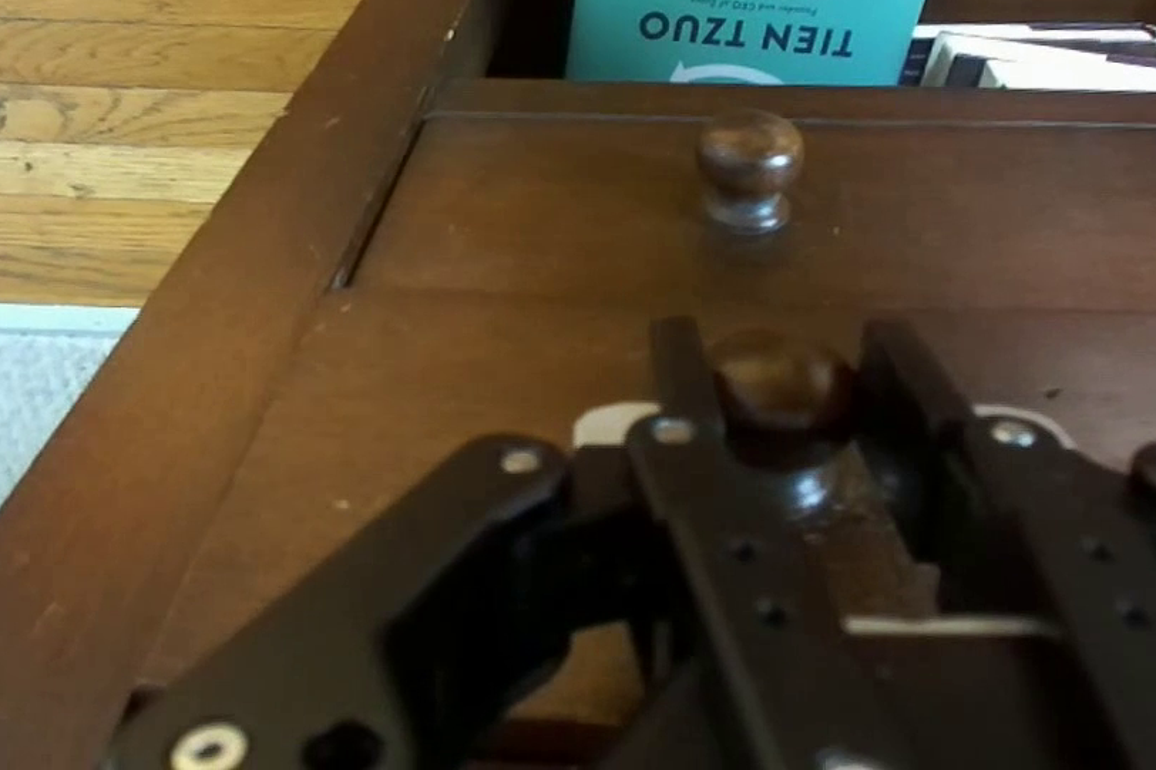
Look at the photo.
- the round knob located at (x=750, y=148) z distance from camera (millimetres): 253
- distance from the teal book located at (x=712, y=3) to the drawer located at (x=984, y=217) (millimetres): 263
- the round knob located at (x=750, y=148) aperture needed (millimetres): 23
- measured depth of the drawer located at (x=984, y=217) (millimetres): 261
